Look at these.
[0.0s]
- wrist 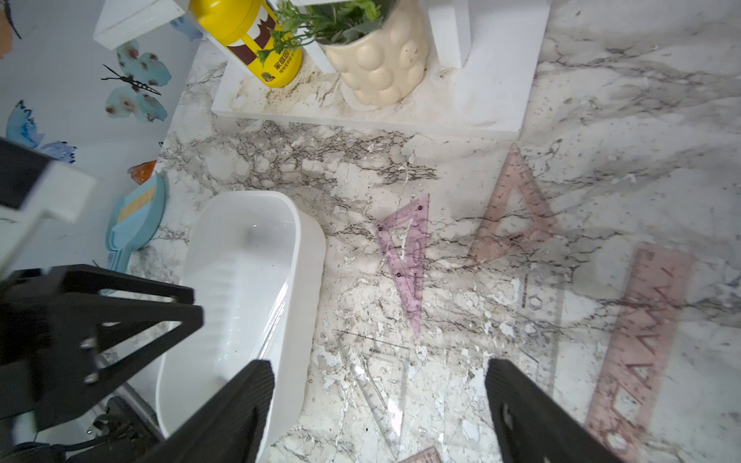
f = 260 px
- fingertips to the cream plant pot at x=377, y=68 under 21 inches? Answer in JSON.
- {"answer": true}
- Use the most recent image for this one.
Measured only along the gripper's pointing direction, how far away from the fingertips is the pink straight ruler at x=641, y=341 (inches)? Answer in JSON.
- {"answer_in": 2.7}
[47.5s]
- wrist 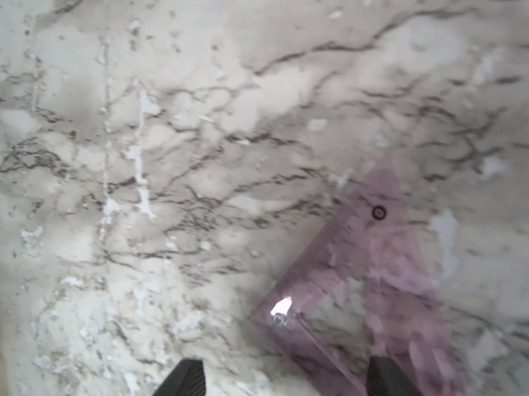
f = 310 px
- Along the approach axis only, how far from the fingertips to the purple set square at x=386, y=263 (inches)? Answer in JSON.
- {"answer_in": 0.6}
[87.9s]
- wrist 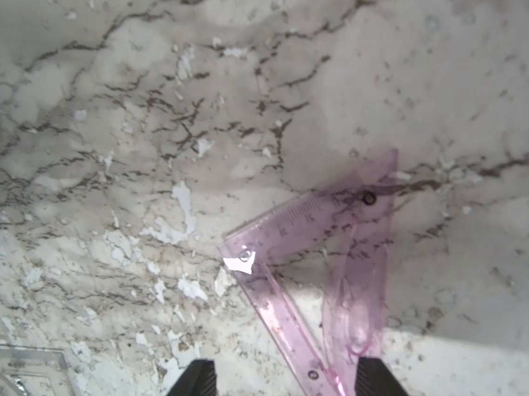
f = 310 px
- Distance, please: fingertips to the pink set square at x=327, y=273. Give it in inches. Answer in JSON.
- {"answer_in": 1.4}
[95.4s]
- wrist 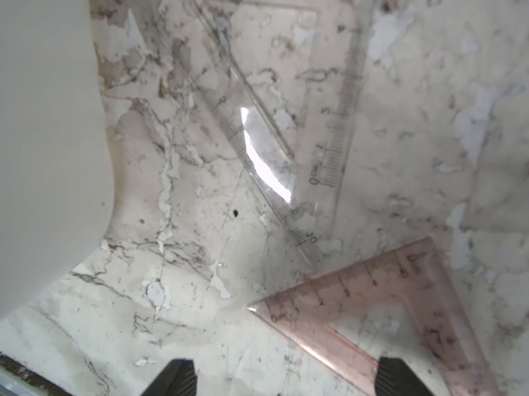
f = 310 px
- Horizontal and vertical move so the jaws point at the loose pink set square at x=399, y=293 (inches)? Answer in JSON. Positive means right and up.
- {"right_in": 1.5, "up_in": 0.7}
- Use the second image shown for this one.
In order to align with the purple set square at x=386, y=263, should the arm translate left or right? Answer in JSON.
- {"answer": "right"}
